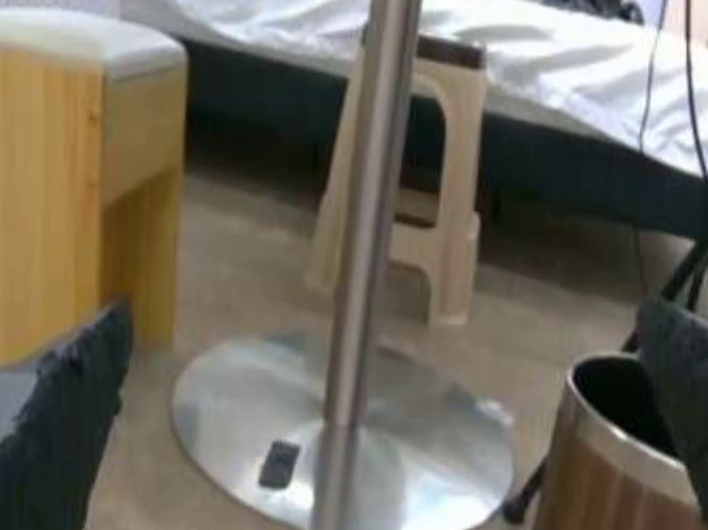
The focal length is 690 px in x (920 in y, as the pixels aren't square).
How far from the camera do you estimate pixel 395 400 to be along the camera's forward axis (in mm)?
1227

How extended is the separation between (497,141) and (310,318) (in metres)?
0.776

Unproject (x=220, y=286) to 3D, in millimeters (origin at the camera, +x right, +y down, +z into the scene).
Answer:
(-305, 38, 1569)

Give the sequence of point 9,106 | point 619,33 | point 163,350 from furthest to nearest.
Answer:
point 619,33
point 163,350
point 9,106

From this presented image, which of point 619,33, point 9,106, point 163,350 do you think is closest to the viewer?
point 9,106

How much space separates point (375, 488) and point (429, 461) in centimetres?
12.2

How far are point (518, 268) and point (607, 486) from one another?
144.6 cm

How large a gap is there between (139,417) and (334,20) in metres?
1.274

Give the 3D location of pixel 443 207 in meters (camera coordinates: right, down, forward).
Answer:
(0.203, -0.098, 1.602)

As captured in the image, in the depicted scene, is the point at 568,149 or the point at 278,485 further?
the point at 568,149

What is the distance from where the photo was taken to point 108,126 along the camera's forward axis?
0.893 metres

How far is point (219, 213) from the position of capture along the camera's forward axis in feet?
6.655

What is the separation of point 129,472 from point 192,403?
0.182m

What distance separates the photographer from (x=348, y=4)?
6.740ft

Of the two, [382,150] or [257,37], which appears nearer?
[382,150]

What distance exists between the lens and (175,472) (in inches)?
37.80

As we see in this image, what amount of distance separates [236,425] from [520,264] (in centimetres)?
127.9

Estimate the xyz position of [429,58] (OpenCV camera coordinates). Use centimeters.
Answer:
(16.8, -34.7, 159.1)

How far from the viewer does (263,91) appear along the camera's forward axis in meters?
2.189

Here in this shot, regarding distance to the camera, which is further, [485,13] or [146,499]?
[485,13]

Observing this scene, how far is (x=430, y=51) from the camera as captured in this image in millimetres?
1599

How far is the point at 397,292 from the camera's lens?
5.657ft

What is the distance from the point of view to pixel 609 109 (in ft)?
6.103
